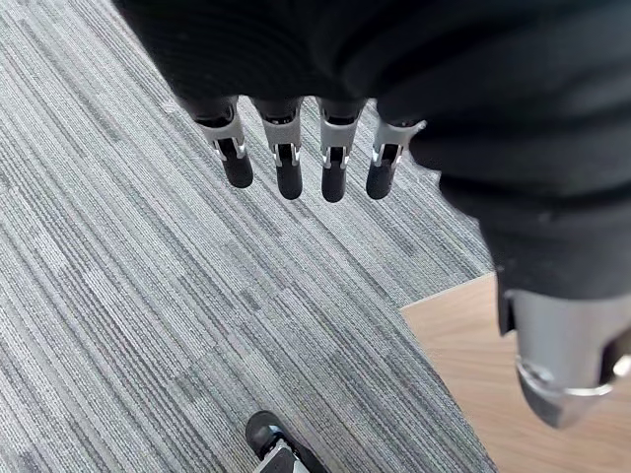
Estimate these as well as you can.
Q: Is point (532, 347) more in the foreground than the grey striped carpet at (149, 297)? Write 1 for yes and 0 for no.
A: 1
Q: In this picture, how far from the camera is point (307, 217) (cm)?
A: Approximately 63.5 cm.
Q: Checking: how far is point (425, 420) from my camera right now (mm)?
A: Approximately 540 mm.
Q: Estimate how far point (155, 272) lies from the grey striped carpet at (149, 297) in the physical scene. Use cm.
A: Approximately 4.4 cm.
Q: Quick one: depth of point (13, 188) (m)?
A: Approximately 0.534 m.
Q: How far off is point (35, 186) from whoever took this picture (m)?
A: Approximately 0.543 m.
